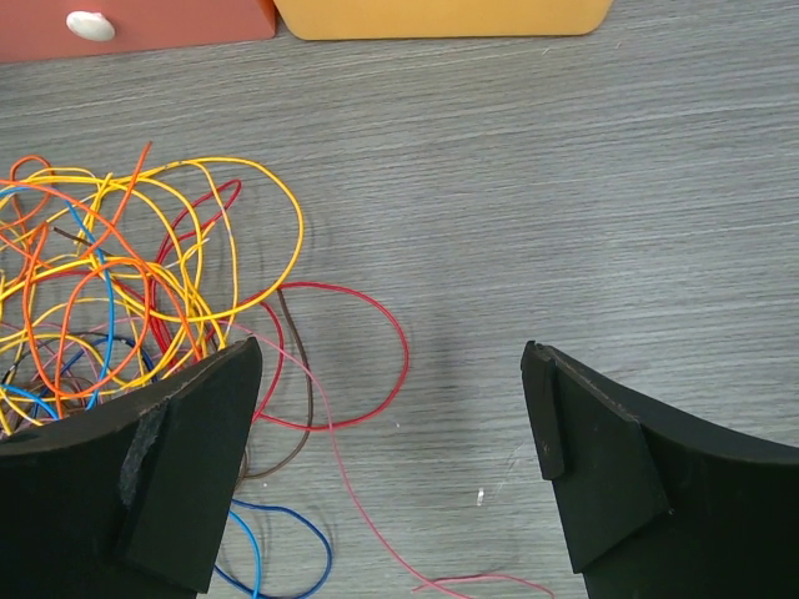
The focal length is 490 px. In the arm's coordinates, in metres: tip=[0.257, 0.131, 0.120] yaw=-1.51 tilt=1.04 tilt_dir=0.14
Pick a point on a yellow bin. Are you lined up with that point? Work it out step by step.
Yellow bin: pixel (312, 19)
Going straight down, the gripper lands at: (421, 366)
Error right in the picture ≈ -0.057 m
Error up in the picture ≈ 0.184 m
Picture right, in the arm's axes = (cos(yaw), sin(yaw)) = (cos(-1.51), sin(-1.51)) = (0.061, -0.998)
Picture up, in the arm's axes = (-sin(yaw), cos(yaw)) = (0.998, 0.061)
Move = error right * picture right + error up * picture up = -0.057 * (0.061, -0.998) + 0.184 * (0.998, 0.061) = (0.180, 0.068) m
New position = tip + move = (0.257, 0.131) + (0.180, 0.068) = (0.437, 0.199) m
Length of the move = sqrt(0.180^2 + 0.068^2) = 0.192 m
Lined up (within 0.02 m)? 0.192 >= 0.02, so no
